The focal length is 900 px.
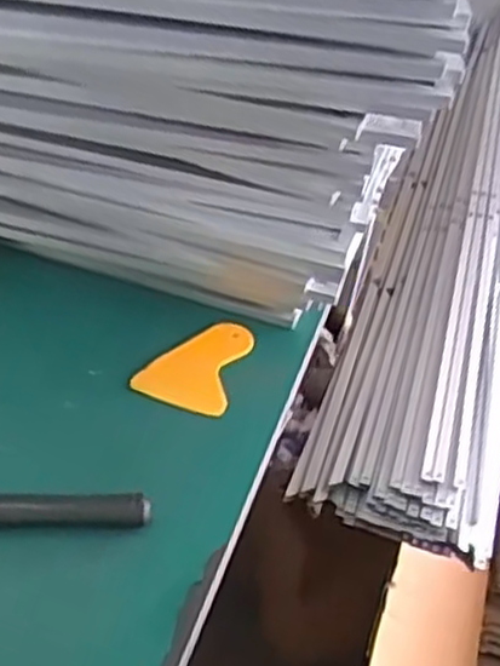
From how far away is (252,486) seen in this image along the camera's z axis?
578 mm

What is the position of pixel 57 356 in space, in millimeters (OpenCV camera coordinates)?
(-146, 18, 678)

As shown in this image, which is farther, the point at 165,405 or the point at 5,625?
the point at 165,405

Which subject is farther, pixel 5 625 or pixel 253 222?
pixel 253 222

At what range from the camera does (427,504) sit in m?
0.77

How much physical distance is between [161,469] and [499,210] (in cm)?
68.0

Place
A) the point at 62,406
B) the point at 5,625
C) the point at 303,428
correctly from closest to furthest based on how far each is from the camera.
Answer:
the point at 5,625, the point at 62,406, the point at 303,428

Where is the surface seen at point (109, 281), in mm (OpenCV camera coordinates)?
(-117, -42, 747)

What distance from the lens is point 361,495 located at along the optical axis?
31.66 inches

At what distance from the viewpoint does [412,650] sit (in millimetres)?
870

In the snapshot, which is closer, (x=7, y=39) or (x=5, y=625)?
(x=5, y=625)

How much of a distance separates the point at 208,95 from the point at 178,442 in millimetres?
234

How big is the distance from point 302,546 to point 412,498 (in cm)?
44.4

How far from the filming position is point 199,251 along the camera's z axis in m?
0.68

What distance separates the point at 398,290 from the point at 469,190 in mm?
176

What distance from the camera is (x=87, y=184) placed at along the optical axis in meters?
0.69

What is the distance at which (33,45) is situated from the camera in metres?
0.59

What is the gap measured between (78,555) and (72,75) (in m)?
0.32

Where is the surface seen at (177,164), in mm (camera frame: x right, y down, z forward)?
(-54, -124, 667)

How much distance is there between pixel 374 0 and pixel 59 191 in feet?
0.93

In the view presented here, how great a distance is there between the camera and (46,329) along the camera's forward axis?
698 millimetres

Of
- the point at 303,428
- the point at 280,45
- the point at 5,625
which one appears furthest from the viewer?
the point at 303,428

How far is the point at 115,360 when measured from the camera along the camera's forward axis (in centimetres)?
67.3
